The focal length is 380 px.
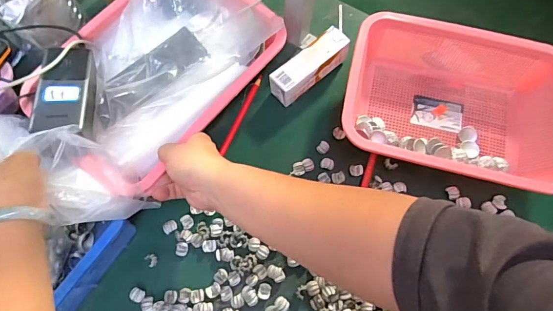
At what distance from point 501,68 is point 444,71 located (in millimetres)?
68

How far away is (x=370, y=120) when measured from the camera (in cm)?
50.1

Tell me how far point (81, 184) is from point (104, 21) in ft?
0.75

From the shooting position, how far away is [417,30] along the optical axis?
1.610ft

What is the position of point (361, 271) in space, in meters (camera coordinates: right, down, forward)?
(0.064, 0.087, 0.296)

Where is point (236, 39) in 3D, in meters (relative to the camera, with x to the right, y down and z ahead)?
(-0.053, -0.153, 0.487)

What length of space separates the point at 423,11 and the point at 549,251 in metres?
1.31

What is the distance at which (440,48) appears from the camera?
0.50 m

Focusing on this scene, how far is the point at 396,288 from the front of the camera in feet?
0.92

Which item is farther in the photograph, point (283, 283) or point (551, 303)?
point (283, 283)

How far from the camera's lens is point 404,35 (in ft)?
1.63

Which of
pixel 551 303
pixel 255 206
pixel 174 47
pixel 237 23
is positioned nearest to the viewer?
pixel 551 303

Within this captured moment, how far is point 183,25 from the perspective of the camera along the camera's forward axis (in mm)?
506

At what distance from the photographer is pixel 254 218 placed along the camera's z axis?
0.34 m

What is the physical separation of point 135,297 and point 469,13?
135.1 centimetres

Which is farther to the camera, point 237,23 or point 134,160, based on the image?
point 237,23

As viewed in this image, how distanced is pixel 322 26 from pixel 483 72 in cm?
23.1

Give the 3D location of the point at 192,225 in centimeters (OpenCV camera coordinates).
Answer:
(-10.6, 8.8, 48.0)

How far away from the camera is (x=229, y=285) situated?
45.9 centimetres

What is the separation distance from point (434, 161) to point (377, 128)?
0.09 m

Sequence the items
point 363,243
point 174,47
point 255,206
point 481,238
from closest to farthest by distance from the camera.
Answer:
point 481,238, point 363,243, point 255,206, point 174,47

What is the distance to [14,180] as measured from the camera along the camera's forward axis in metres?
0.33

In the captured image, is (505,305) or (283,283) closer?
(505,305)
